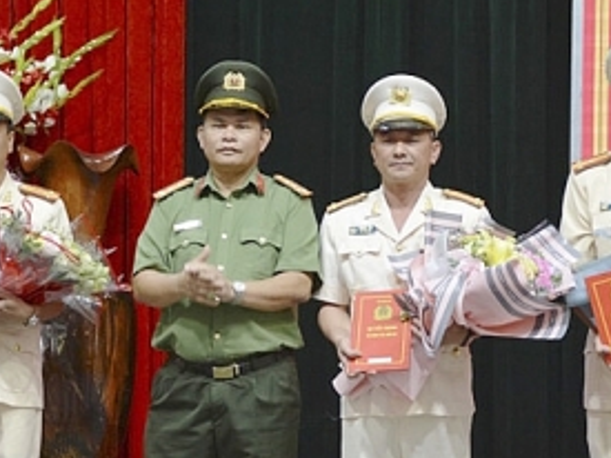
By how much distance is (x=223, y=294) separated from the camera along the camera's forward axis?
4392 mm

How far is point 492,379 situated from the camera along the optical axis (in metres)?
6.37

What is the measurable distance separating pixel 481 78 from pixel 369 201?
6.51 feet

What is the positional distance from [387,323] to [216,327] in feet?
1.54

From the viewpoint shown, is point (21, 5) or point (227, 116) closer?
point (227, 116)

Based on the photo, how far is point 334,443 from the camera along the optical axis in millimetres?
6471

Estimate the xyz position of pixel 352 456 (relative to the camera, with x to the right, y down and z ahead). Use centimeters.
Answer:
(11, 53, 443)

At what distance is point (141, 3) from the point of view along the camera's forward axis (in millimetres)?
6462

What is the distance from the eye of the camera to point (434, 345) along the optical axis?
13.9 feet

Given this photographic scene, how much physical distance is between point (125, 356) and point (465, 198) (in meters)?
1.83

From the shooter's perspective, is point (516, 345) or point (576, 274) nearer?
point (576, 274)

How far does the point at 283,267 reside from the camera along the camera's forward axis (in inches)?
178

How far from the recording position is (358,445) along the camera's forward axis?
174 inches

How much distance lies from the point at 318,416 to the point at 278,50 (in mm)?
1273

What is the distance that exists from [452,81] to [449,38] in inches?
5.7

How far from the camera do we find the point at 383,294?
4.34 m

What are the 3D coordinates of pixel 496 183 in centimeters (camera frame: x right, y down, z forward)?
(64, -15, 641)

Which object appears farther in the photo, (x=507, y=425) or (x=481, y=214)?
(x=507, y=425)

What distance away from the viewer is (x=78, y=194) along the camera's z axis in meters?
6.07

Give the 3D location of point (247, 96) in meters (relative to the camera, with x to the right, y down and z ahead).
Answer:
(-0.14, -0.32, 4.57)

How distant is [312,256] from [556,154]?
6.81 feet
